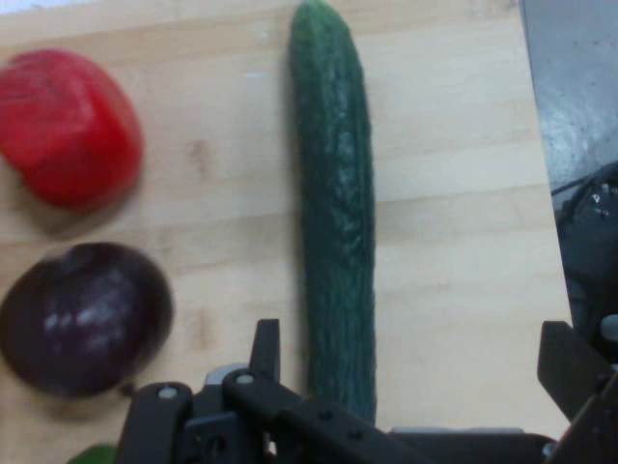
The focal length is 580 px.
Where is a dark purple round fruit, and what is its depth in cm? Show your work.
Pixel: (88, 320)
Opposite edges: (56, 257), (115, 386)
Size in pixels = sqrt((115 - 56)^2 + (386 - 257)^2) = 142 px
Actual size: about 6.5 cm
Distance = focal length * actual size / size in pixels = 580 * 6.5 / 142 = 26.5 cm
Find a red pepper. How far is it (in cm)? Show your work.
Pixel: (68, 126)
Opposite edges: (71, 52), (71, 209)
Size in pixels = 209 - 52 = 157 px
Actual size: about 7.7 cm
Distance = focal length * actual size / size in pixels = 580 * 7.7 / 157 = 28.4 cm
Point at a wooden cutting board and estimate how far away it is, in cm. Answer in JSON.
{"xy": [454, 243], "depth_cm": 31.8}
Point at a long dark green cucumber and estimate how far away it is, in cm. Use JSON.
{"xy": [335, 192], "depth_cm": 28.8}
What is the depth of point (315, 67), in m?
0.296
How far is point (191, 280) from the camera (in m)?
0.325
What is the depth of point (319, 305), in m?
0.290
